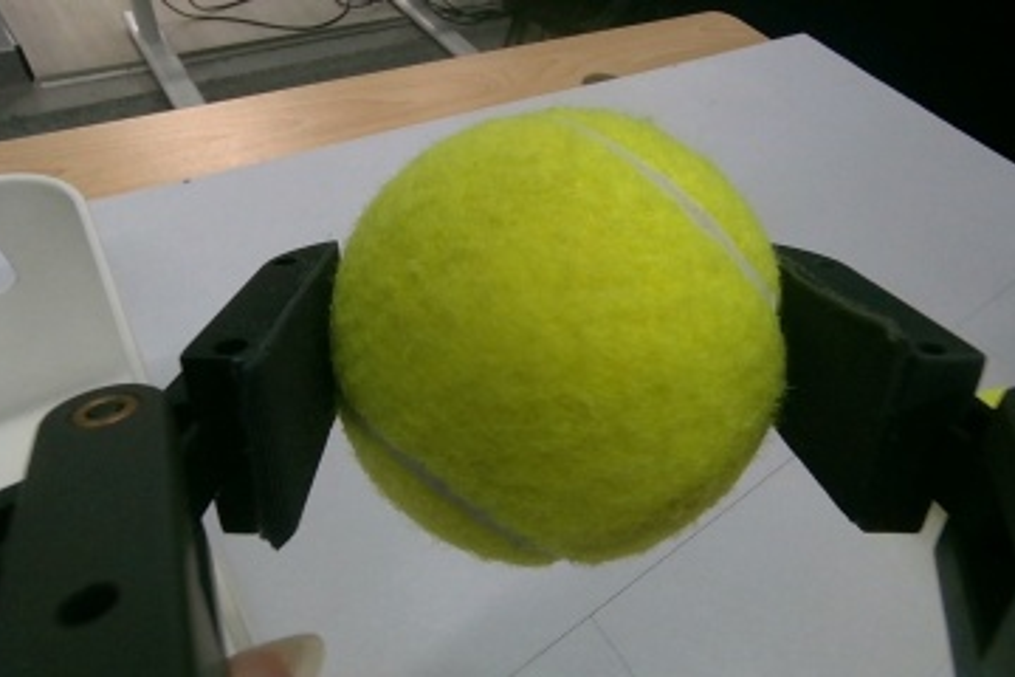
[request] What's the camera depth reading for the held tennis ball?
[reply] 76 millimetres.
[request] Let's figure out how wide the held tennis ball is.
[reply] 67 millimetres.
